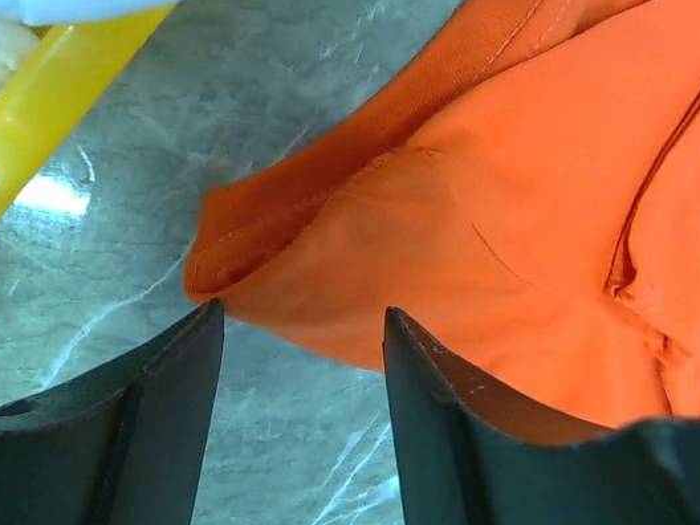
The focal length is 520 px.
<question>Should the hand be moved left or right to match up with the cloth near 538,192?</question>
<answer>Right.</answer>
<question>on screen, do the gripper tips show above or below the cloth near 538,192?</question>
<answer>Below.</answer>
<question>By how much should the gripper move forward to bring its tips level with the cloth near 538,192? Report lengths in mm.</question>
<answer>60 mm.</answer>
